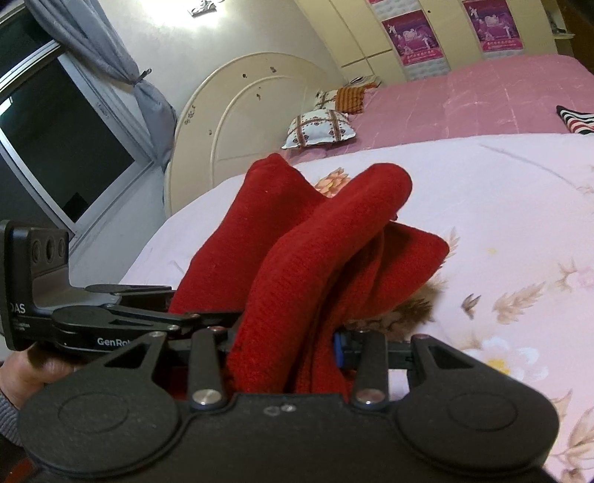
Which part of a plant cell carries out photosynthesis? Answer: The chloroplast
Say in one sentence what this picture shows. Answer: Black grippers hold up a folded red cloth over a bed in a bedroom.
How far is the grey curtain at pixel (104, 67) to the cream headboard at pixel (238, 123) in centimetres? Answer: 82.3 cm
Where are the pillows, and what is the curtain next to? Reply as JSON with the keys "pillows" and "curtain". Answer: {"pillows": "on the bed, next to the headboard", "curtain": "next to the window"}
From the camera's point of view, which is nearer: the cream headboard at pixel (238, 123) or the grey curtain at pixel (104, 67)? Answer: the grey curtain
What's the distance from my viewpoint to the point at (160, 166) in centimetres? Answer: 123.0 cm
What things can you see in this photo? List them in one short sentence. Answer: A red cloth, black grippers, a hand, beds, pillows, a headboard, a curtain, a window, cabinets and posters.
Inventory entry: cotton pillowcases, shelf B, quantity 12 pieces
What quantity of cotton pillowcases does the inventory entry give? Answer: 12 pieces
